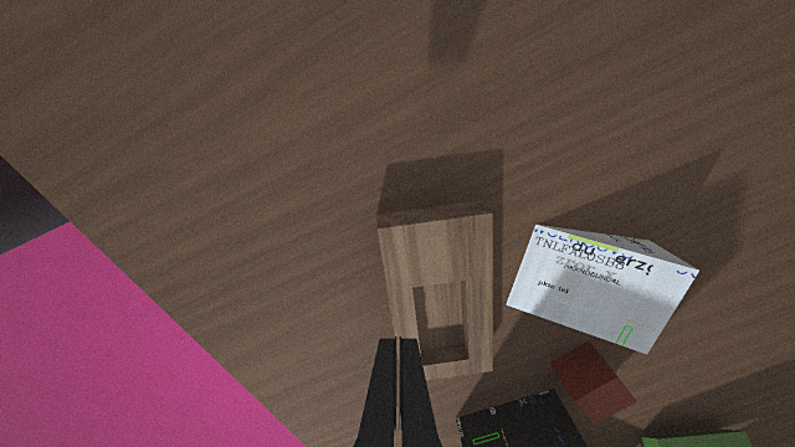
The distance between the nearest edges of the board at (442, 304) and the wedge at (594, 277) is 0.014 m.
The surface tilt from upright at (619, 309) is 65°.
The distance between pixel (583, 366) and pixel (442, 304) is 0.106 m.
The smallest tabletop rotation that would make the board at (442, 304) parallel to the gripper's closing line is 83°.
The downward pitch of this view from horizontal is 66°.
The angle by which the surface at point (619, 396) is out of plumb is 90°.
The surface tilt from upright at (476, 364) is 90°.
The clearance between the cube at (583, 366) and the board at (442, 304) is 0.051 m.
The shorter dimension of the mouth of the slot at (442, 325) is 0.029 m.
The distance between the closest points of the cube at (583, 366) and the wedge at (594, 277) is 0.022 m.
